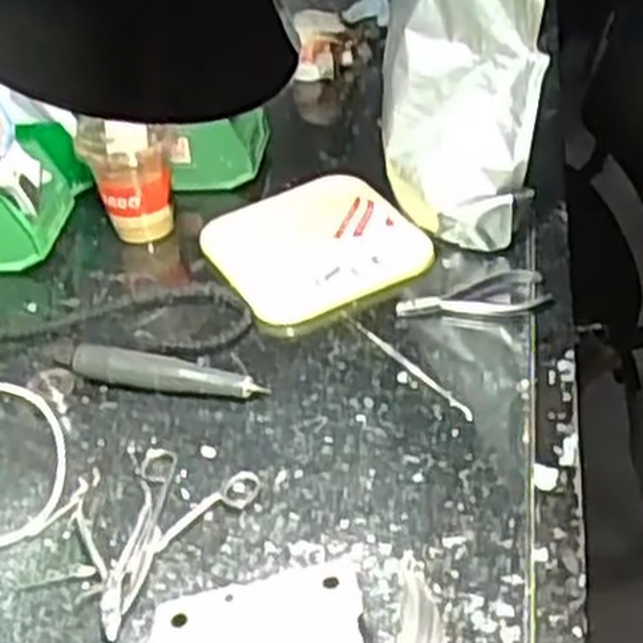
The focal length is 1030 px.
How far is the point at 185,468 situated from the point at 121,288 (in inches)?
10.14

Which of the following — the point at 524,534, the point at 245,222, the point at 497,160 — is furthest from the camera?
the point at 245,222

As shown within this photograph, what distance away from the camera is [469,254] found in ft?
2.97

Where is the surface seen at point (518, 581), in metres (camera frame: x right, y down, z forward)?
(0.120, 0.157, 0.638)

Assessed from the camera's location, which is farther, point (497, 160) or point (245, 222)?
point (245, 222)

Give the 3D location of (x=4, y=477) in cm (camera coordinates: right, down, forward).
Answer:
(-23.0, 11.3, 75.4)

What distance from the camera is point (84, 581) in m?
0.67

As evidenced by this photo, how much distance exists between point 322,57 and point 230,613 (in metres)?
0.80

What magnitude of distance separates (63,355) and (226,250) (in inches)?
6.73

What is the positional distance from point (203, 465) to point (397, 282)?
0.840ft

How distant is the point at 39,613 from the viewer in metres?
0.66

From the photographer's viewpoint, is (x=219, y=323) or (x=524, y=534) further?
(x=219, y=323)

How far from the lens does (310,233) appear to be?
949 millimetres

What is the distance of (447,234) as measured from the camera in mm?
909

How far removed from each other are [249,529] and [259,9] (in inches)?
14.58

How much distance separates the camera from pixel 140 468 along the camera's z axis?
747mm

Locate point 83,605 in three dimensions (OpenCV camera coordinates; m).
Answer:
(-0.150, 0.177, 0.657)

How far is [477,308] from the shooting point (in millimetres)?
841

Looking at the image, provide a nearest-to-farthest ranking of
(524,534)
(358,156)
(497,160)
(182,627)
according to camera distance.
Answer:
(182,627) → (524,534) → (497,160) → (358,156)

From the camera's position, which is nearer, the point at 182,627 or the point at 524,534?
the point at 182,627

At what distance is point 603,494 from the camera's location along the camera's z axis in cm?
158.7

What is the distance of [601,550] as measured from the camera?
5.162 feet

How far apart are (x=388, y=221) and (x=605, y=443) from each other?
779mm
